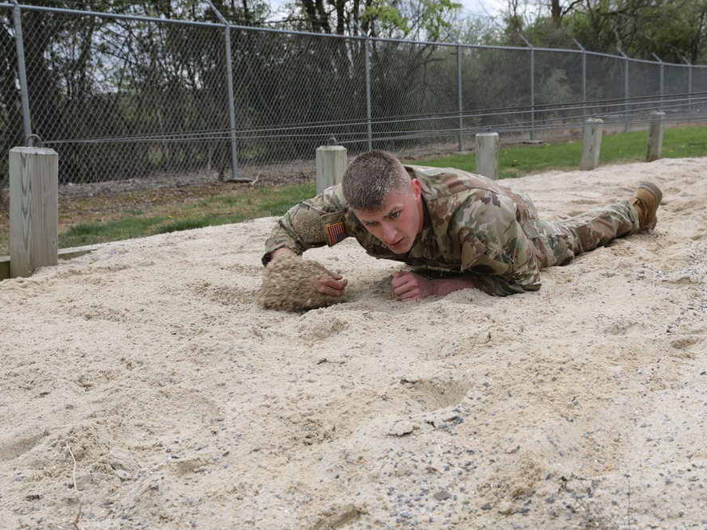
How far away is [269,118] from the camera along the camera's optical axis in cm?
1106

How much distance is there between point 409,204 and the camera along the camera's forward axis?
3.19 meters

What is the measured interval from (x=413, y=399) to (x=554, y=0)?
27604 millimetres

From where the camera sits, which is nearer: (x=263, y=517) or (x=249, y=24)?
(x=263, y=517)

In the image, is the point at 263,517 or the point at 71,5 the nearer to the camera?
the point at 263,517

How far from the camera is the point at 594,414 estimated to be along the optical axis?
2.12 metres

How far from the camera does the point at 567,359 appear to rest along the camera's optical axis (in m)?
2.46

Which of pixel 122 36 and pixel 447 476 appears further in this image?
pixel 122 36

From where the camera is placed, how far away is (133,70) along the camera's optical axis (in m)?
9.59

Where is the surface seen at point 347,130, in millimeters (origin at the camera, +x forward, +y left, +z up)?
(11800, 89, 2161)

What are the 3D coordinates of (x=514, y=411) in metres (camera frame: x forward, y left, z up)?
(2.15, -0.47, -0.43)

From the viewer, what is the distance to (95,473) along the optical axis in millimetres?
2021

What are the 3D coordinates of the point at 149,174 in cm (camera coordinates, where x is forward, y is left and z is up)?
(971, 268, 119)

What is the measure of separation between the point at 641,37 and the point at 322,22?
19.0 meters

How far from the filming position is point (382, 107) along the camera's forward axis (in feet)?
42.3

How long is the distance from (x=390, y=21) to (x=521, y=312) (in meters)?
13.4

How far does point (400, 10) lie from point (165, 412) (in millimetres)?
14986

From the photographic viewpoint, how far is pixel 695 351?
254 cm

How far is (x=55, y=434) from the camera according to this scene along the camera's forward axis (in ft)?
7.26

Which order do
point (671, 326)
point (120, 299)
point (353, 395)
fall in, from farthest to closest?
point (120, 299) → point (671, 326) → point (353, 395)

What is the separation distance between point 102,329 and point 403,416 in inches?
66.0

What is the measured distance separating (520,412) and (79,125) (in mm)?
8183

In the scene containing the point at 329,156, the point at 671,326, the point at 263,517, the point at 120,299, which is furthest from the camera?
the point at 329,156
